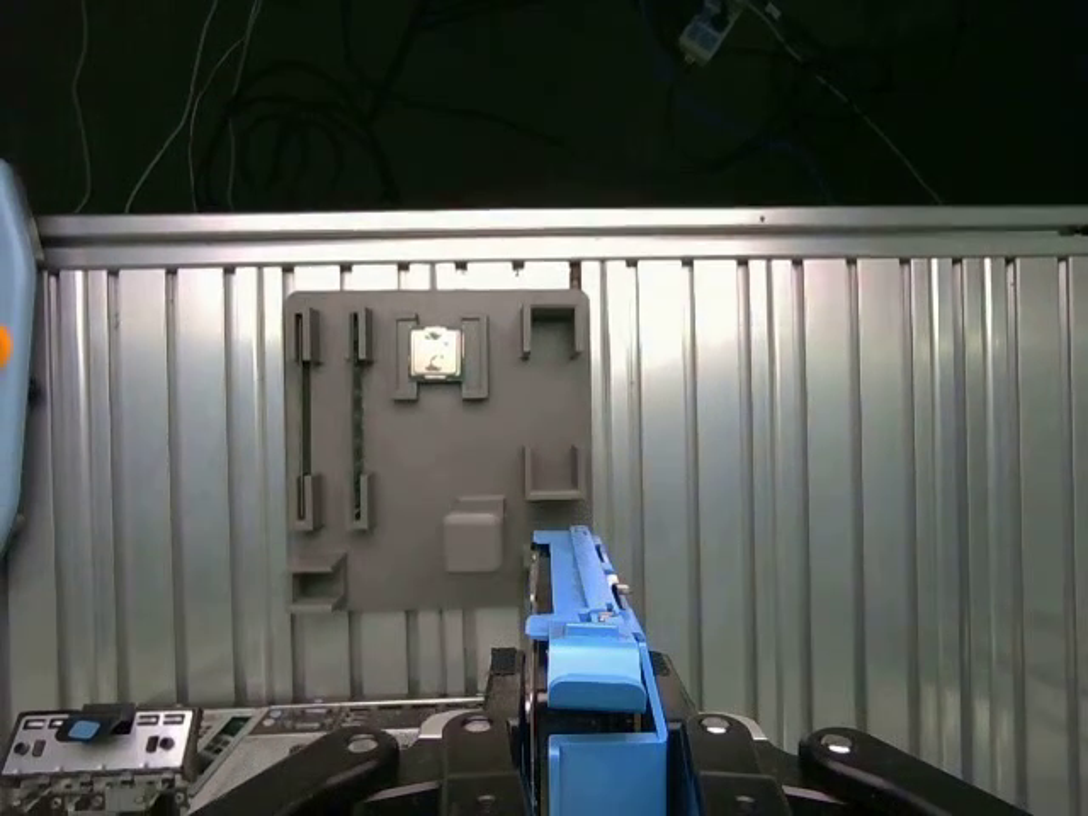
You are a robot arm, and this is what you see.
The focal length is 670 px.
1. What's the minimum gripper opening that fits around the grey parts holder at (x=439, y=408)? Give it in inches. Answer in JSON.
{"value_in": 8.0}
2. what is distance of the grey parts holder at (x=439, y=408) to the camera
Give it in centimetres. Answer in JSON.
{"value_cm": 45.6}
